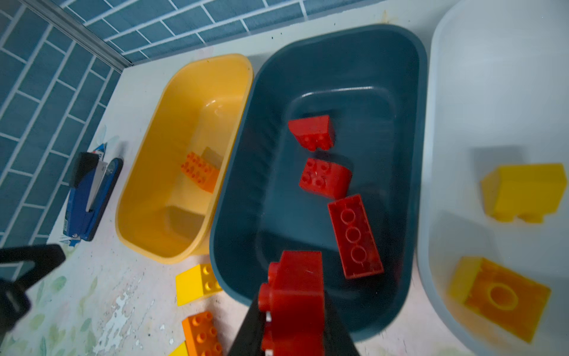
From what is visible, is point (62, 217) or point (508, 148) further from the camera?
point (62, 217)

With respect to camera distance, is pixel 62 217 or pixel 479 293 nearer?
pixel 479 293

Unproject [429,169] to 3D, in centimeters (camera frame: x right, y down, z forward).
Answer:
(9.4, -1.0, 13.4)

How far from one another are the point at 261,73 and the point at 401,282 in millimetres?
224

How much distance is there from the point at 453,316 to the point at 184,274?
0.248m

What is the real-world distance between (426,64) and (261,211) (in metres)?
0.202

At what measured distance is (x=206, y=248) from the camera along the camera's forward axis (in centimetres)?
21.6

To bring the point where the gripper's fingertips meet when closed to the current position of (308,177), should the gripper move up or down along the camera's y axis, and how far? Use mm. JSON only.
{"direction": "up", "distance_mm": 57}

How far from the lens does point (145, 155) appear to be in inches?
11.13

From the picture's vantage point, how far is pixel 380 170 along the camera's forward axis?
0.678 ft

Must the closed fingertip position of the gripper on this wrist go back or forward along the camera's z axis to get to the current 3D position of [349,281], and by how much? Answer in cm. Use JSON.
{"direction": "forward", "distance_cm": 9.5}

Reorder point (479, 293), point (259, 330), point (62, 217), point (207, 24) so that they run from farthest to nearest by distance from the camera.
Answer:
point (62, 217), point (207, 24), point (479, 293), point (259, 330)

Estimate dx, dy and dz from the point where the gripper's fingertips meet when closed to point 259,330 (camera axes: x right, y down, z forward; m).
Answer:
(-0.009, -0.003, -0.025)

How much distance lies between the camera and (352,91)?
0.794 ft

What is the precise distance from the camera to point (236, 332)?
0.225 meters

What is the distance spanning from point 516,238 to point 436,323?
0.087 metres

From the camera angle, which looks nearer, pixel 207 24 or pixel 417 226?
pixel 417 226

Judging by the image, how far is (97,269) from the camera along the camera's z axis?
0.351 m

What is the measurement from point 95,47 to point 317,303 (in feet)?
2.568

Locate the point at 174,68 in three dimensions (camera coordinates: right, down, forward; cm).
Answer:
(-25.5, -24.0, 44.3)

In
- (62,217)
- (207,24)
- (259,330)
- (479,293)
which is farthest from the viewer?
(62,217)

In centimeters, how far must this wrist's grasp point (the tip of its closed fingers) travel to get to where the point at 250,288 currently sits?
9.6

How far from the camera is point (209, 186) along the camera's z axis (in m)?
0.274

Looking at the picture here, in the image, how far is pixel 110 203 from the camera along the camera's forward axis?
392 mm

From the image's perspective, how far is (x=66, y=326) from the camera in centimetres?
34.1

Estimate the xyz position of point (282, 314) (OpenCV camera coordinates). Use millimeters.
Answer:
(-2, 43, 71)

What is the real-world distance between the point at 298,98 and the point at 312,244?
175mm
